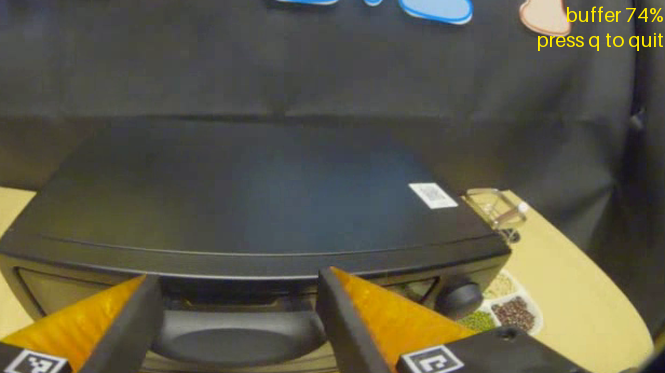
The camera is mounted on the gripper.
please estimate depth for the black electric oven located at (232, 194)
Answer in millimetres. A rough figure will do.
242 mm or so.
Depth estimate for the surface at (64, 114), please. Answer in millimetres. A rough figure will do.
Looks like 374 mm.
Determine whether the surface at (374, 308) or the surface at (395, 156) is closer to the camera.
The surface at (374, 308), by the look of it.
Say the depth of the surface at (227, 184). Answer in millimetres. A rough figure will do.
Maybe 250 mm.
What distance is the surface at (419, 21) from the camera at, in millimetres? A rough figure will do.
It's about 465 mm away.
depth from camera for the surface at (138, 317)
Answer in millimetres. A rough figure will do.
111 mm.
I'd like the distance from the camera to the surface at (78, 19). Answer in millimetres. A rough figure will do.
It's about 308 mm away.
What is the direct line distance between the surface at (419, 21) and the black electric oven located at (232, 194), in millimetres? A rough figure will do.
roughly 422 mm
